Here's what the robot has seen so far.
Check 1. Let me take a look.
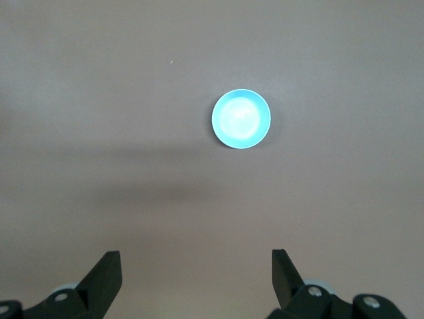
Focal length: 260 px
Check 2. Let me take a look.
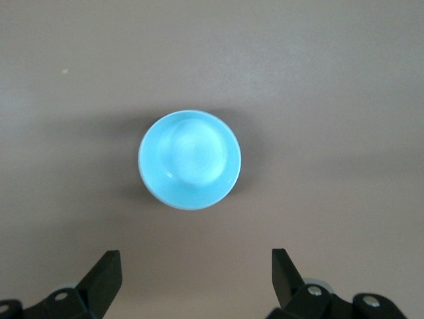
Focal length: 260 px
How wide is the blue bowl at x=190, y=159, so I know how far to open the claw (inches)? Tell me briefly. Best guess: 5.0 in.
